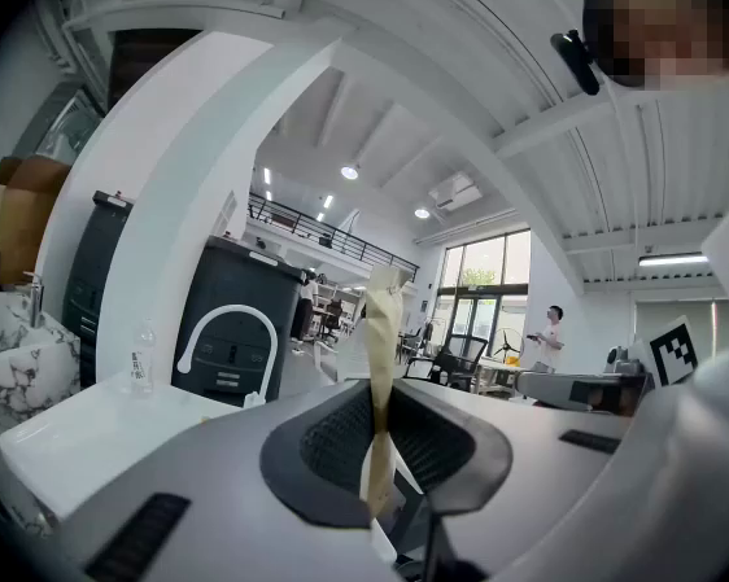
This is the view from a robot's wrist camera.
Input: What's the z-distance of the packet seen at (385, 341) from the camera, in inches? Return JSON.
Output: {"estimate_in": 3.5}
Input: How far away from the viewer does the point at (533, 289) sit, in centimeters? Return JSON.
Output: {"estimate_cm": 365.6}
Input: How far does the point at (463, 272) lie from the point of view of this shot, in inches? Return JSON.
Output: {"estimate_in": 229.9}
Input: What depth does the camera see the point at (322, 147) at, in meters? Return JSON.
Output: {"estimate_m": 5.318}
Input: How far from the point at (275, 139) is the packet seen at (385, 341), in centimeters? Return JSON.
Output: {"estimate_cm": 721.8}
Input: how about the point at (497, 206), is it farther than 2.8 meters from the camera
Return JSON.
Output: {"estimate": true}
